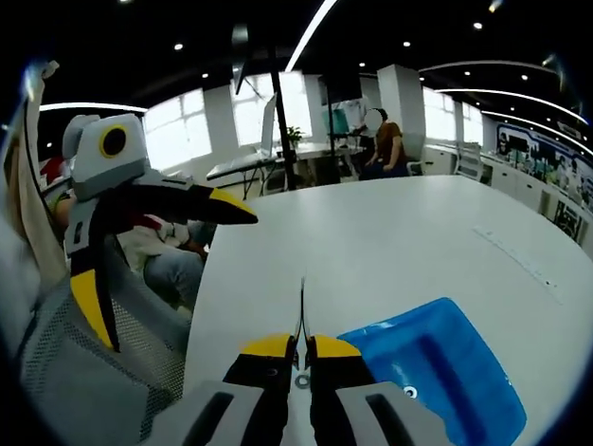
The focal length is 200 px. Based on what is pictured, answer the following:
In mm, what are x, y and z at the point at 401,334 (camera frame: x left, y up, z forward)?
(-95, -99, 142)

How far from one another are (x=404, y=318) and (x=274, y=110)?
716 mm

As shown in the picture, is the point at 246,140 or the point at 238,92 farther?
the point at 246,140

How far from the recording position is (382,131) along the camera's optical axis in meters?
1.711

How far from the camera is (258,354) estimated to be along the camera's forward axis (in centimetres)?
7.3

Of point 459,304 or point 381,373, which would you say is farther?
point 459,304

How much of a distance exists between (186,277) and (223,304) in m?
0.513

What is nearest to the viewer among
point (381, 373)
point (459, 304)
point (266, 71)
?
point (381, 373)

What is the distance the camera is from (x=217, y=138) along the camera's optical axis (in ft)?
11.908

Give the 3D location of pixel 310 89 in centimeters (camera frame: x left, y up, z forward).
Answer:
(-27.0, 281.2, 352.4)

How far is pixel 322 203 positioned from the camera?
53.5 cm

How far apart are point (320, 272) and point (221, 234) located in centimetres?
26.5

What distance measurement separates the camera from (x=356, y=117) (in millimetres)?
2021

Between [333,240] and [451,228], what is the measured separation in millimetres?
272

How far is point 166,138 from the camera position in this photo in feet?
11.027

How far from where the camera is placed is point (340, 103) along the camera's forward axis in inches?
65.30

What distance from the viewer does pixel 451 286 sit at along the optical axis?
208mm

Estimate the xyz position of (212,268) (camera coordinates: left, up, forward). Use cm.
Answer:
(14.8, -7.7, 32.3)

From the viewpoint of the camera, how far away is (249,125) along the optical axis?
364.6cm

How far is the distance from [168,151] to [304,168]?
311.8 cm

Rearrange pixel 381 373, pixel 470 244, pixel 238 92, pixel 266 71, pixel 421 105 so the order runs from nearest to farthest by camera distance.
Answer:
pixel 381 373, pixel 470 244, pixel 238 92, pixel 421 105, pixel 266 71

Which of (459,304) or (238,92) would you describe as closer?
(459,304)

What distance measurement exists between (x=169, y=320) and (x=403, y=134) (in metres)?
2.304
